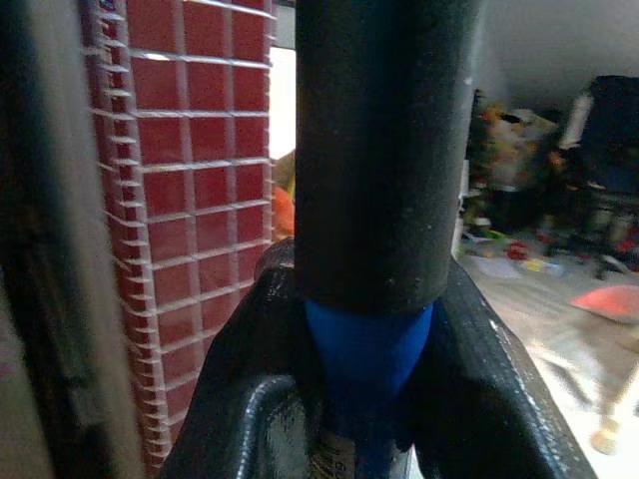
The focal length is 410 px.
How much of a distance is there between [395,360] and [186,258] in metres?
0.42

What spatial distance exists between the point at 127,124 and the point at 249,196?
158mm

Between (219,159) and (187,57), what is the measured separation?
0.10m

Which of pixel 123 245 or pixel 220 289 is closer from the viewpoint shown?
pixel 123 245

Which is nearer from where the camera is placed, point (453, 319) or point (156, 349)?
point (453, 319)

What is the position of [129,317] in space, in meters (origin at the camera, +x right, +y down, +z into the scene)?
(-0.212, 0.093, 0.443)

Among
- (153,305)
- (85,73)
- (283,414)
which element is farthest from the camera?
(153,305)

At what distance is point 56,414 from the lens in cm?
81.8

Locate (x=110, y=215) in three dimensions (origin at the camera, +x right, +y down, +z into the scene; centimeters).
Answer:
(-21.7, -1.9, 41.3)

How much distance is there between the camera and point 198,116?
0.41m

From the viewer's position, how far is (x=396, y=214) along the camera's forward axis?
0.175 ft

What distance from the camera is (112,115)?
35.8 cm

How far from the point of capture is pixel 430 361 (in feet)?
0.20

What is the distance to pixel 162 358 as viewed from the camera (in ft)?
1.50

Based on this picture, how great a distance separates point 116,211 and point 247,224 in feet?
0.49

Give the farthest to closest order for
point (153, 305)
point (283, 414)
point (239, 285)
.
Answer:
point (239, 285) > point (153, 305) > point (283, 414)

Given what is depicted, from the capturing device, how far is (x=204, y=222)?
1.469ft

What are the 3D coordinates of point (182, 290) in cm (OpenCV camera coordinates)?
(-15.6, 6.4, 45.1)

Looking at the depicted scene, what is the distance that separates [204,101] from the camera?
1.344ft

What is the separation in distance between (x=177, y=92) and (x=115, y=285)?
0.23m

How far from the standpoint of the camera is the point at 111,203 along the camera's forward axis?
1.309 feet

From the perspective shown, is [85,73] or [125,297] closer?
[85,73]

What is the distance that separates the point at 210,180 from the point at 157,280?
0.12 meters
